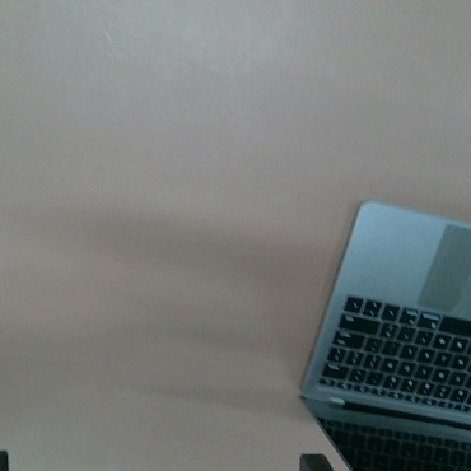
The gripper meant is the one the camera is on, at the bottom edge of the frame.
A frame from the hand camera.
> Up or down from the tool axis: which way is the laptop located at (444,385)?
down
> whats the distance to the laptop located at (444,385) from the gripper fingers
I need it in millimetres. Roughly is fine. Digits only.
446
